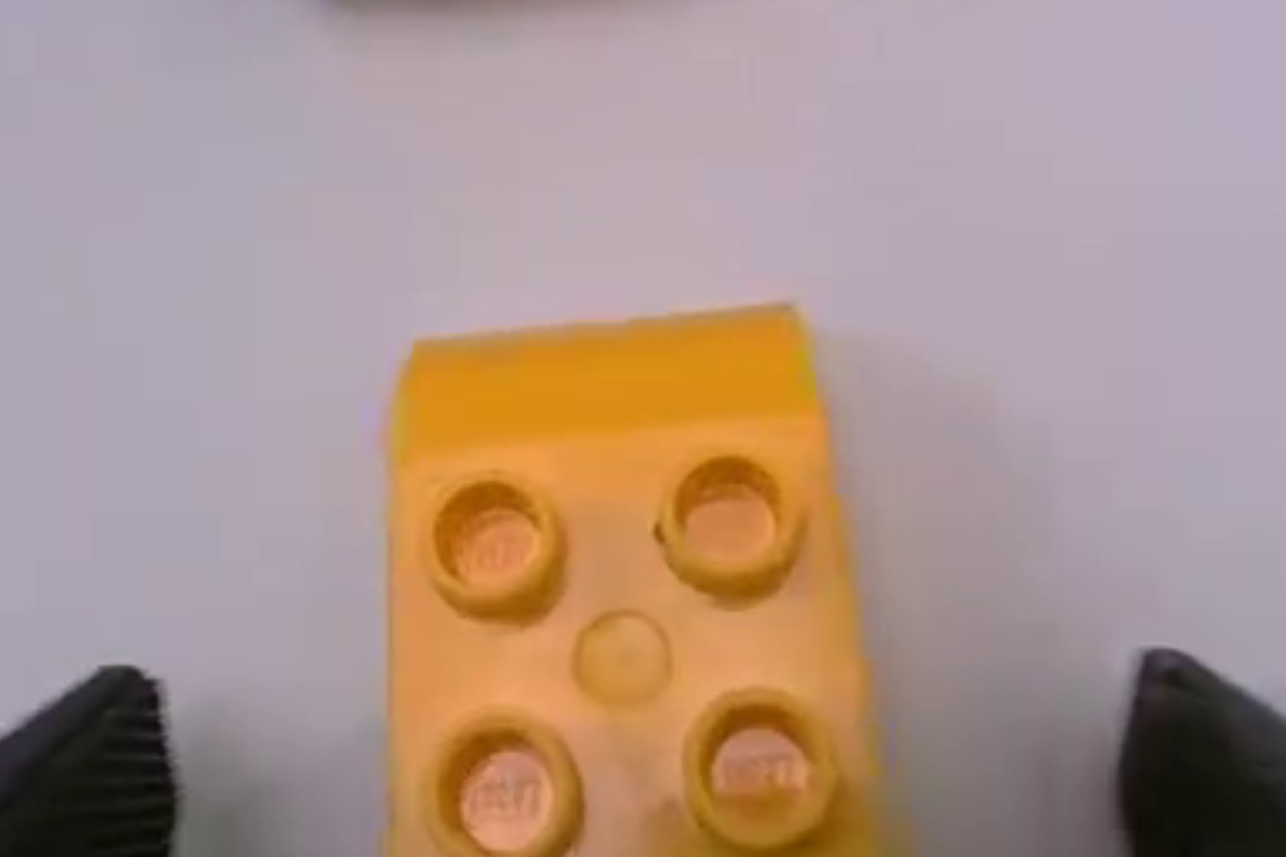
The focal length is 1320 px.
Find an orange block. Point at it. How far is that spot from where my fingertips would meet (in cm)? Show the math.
Where the fingertips would meet: at (641, 737), depth: about 9.5 cm
Orange block: at (622, 660), depth: about 8.7 cm
Ahead = object depth - fingertip depth = 8.7 - 9.5 = -0.8 cm
Right of the fingertips: about -0.1 cm
Down from the fingertips: about -0.8 cm
Straight-line distance = sqrt(ahead^2 + right^2 + down^2) = sqrt((-0.8)^2 + (-0.1)^2 + (-0.8)^2) = 1.1 cm
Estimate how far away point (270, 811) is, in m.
0.104
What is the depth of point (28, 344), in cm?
12.6
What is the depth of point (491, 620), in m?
0.088
